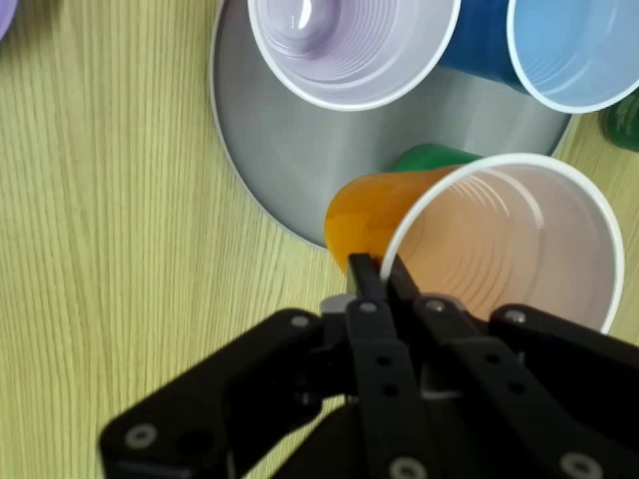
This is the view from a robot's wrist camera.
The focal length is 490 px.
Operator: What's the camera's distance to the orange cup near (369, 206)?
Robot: about 19.5 centimeters
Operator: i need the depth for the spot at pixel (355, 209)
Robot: about 20.9 centimeters
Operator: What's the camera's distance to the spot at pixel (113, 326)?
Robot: about 36.9 centimeters
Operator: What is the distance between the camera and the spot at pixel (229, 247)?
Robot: about 36.5 centimeters
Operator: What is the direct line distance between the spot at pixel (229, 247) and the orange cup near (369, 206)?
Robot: about 19.3 centimeters
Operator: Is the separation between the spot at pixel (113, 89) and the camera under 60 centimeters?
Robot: yes
